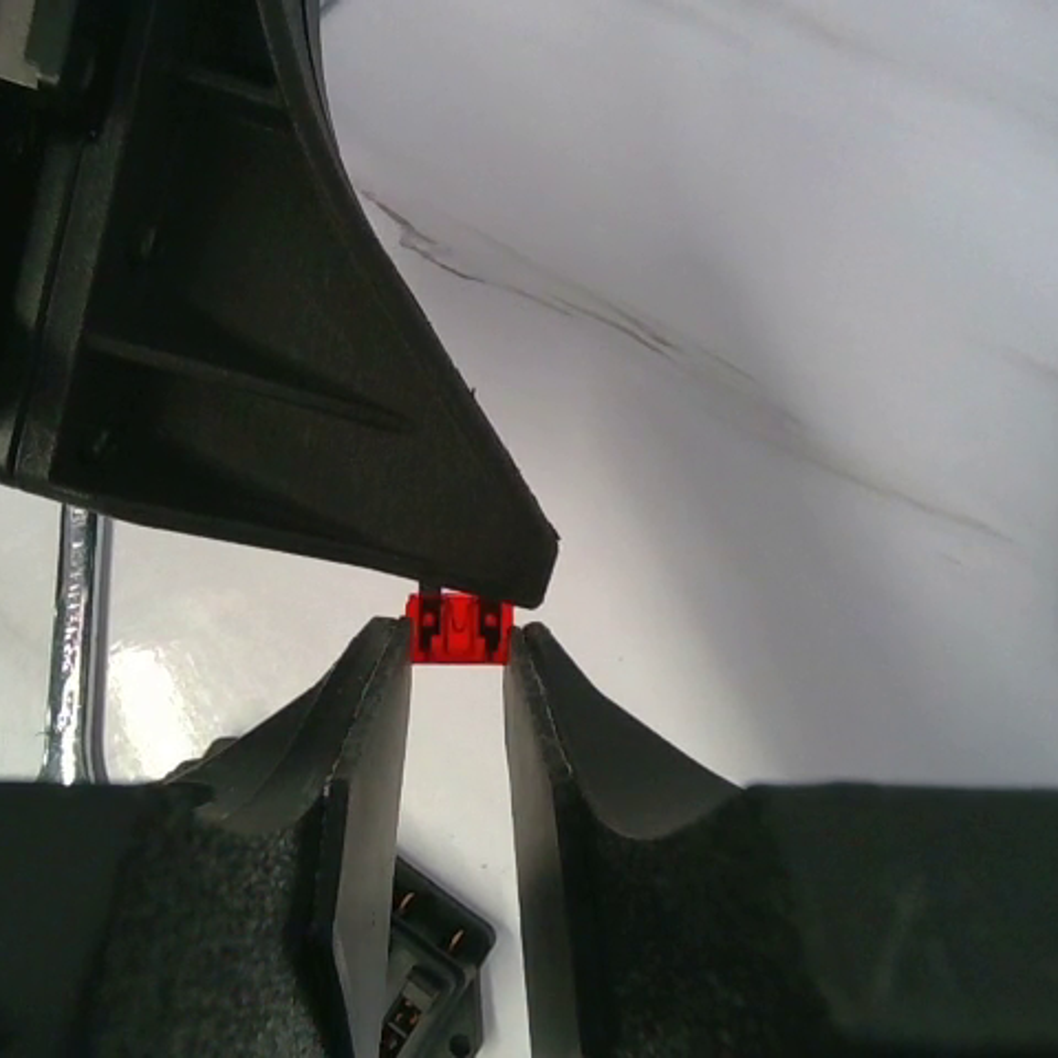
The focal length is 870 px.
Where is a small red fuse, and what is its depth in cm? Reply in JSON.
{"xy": [461, 629], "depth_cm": 14.8}
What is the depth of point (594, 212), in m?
0.266
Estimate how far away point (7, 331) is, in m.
0.116
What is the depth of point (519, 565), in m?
0.142
